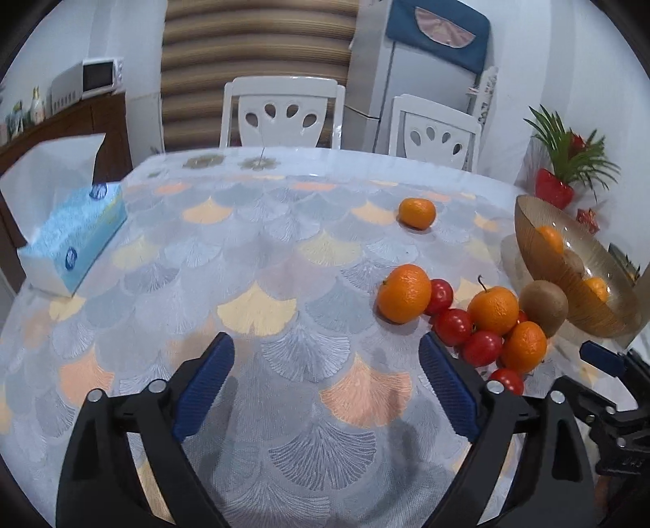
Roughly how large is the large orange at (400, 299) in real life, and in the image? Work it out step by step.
Physical span ≈ 4.2 cm
Edges: (385, 317), (424, 271)
Span in pixels = √((424 - 385)² + (317 - 271)²) = 60 px
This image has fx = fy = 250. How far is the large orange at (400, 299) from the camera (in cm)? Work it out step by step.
Distance from the camera = focal length · physical span / span in pixels = 250 · 4.2 / 60 = 17.5 cm
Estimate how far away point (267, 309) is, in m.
0.174
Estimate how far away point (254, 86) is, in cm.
58.1
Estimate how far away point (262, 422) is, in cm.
11.5
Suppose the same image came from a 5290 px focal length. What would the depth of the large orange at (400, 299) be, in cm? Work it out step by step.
Distance from the camera = focal length · physical span / span in pixels = 5290 · 4.2 / 60 = 370.3 cm
